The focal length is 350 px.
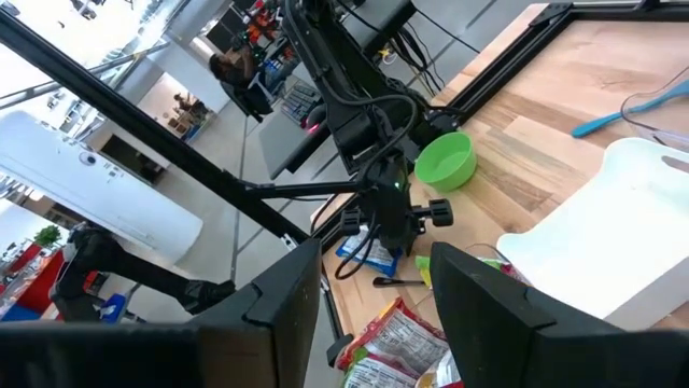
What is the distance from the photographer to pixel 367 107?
48.4 cm

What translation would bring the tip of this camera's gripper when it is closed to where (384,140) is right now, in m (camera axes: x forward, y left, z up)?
(0.371, -0.046, 0.094)

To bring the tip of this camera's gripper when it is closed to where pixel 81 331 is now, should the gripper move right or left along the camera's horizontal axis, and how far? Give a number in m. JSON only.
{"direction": "left", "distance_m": 0.037}

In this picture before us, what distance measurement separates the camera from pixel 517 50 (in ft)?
2.447

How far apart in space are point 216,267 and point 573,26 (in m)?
3.450

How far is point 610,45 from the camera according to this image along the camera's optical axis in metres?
0.592

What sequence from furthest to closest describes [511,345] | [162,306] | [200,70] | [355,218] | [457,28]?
[200,70] → [162,306] → [457,28] → [355,218] → [511,345]

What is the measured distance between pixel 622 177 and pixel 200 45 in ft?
18.113

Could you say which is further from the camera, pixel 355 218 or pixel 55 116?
pixel 55 116

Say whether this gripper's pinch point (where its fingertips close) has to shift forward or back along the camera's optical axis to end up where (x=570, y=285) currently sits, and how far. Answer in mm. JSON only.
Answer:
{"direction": "forward", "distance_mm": 297}

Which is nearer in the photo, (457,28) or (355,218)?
(355,218)

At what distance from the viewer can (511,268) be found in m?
0.351

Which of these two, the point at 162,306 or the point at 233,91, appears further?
the point at 233,91

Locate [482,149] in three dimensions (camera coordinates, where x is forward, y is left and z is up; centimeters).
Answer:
(65.8, -26.3, 8.7)

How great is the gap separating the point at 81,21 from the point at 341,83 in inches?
215.51

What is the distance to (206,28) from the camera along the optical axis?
4877 mm

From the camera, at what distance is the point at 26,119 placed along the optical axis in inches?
132.80

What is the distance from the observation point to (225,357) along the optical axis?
1.64 inches

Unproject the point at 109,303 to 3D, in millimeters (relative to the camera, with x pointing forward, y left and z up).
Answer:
(3460, 2349, -1080)

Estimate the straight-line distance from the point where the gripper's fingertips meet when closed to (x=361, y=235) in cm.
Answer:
56.6

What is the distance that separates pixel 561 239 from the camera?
1.402ft

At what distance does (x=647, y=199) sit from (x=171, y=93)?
18.823ft

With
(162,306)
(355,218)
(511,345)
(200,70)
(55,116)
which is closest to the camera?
(511,345)

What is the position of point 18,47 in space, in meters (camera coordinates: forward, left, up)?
(0.495, 0.464, 0.210)

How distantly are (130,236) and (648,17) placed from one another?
174.06 inches

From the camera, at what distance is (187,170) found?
2.128ft

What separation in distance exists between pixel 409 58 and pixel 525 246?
5.082 feet
